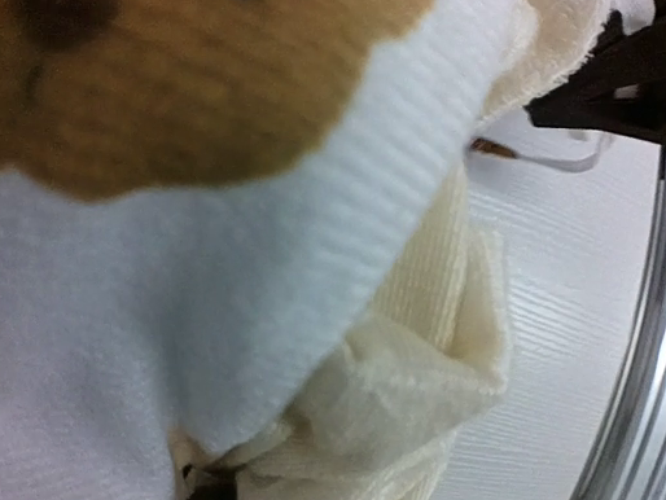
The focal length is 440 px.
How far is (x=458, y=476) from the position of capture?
9.68 inches

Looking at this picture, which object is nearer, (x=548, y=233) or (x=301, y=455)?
(x=301, y=455)

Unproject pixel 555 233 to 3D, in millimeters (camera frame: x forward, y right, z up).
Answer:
(263, 145, 11)

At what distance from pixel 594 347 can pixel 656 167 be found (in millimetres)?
153

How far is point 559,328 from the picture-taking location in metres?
0.260

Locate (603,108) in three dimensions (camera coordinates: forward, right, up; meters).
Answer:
(0.155, 0.113, 0.059)

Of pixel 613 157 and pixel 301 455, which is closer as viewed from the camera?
pixel 301 455

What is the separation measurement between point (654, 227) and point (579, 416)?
0.153 metres

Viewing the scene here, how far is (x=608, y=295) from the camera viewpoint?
10.50 inches

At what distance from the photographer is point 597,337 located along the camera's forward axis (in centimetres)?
26.4

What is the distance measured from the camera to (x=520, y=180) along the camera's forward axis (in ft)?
0.857

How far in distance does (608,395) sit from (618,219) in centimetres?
12.6

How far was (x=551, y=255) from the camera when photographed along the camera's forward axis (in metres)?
0.261

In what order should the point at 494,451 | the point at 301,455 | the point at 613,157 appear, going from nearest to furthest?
the point at 301,455
the point at 494,451
the point at 613,157

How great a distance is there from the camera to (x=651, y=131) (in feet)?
0.497

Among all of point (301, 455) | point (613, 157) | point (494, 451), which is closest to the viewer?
point (301, 455)

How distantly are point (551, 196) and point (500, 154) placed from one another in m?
0.045

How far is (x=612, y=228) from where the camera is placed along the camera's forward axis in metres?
0.270

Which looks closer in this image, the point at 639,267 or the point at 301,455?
the point at 301,455

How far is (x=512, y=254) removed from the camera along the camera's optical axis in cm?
25.7

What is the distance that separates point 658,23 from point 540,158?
0.507ft

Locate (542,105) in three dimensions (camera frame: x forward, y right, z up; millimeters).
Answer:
(154, 83, 57)

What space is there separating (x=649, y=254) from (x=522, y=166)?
13.1 cm
